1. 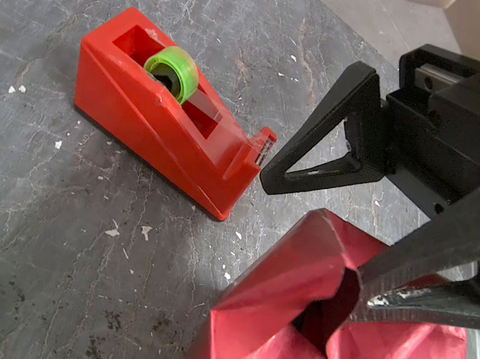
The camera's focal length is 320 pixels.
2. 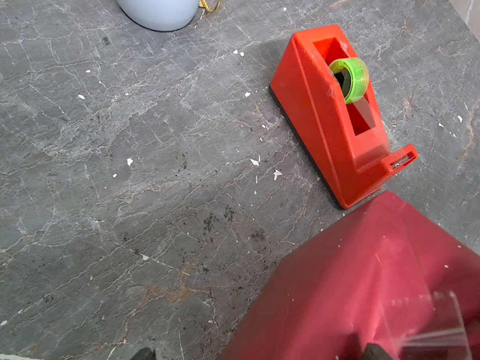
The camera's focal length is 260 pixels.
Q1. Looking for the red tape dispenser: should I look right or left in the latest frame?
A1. right

